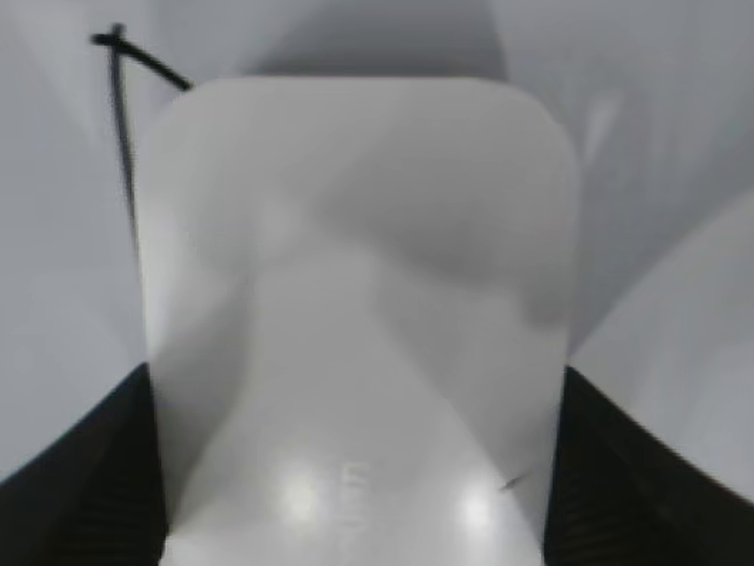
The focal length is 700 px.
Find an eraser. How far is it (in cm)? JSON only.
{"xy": [357, 299], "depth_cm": 9.4}
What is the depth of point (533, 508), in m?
0.10
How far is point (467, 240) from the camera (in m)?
0.09
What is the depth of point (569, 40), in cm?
10.3
